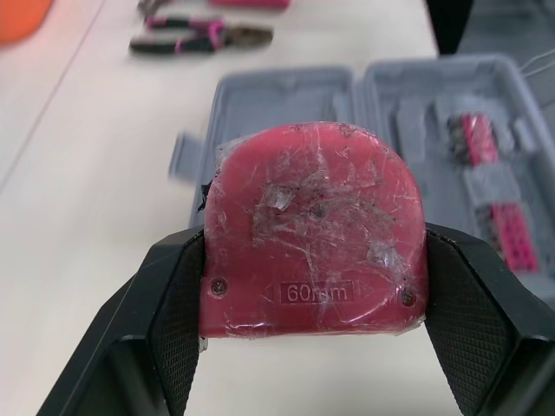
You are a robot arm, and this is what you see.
Could you estimate how far the red tape measure seen at (316, 235) is from the camera?
A) 1.3 cm
B) 4.6 cm
C) 2.5 cm
D) 8.6 cm
Answer:
D)
Next, the distance between the red tape measure seen at (316, 235) and point (296, 211).
Answer:
0.8 cm.
Can you tell me which is farther away, point (469, 87) or point (370, 240)?
A) point (370, 240)
B) point (469, 87)
Answer:
B)
Please estimate how far point (368, 144) lies from point (326, 100).
A) 21.4 cm
B) 12.1 cm
Answer:
A)
Find out if point (427, 302) is farther than 20 cm from the camera
A) No
B) Yes
Answer:
A)
camera to point (326, 100) longer than camera to point (192, 373)?
A) Yes
B) No
Answer:
A)
Can you estimate how far point (192, 373) is from point (469, 87)?
A) 8.4 cm
B) 16.0 cm
C) 4.4 cm
D) 30.7 cm
Answer:
D)
Can you tell how far point (296, 211) is from the camera?
A) 8.7 cm
B) 4.8 cm
C) 2.6 cm
Answer:
A)
